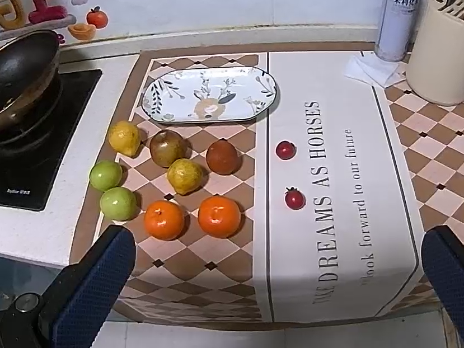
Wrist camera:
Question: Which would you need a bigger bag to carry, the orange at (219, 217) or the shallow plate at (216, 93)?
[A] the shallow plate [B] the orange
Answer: [A] the shallow plate

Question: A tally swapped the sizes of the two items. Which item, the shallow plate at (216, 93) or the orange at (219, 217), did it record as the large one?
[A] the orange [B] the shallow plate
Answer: [A] the orange

